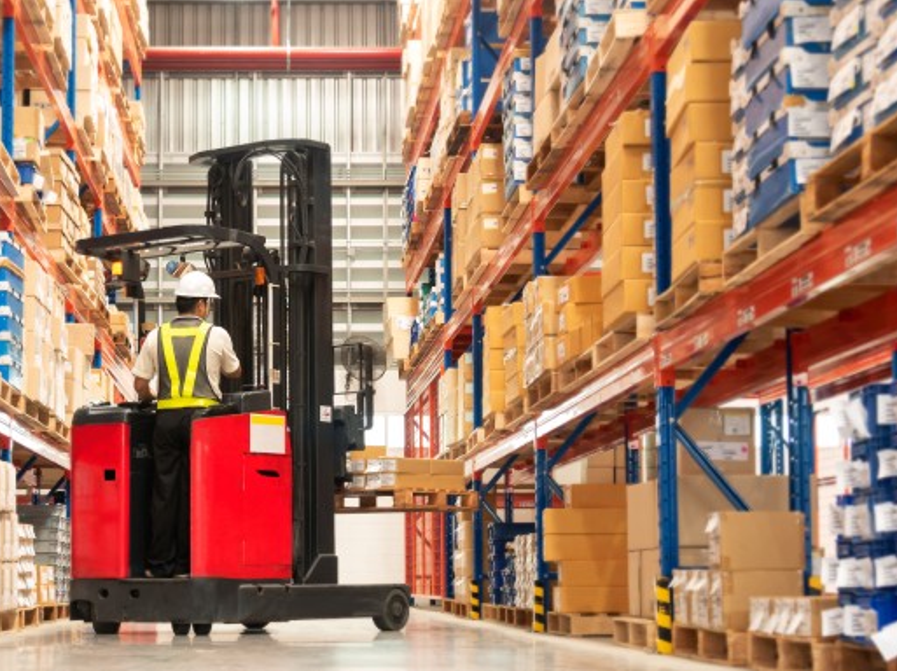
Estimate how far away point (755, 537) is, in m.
7.81
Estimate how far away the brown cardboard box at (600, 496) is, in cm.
1147.7
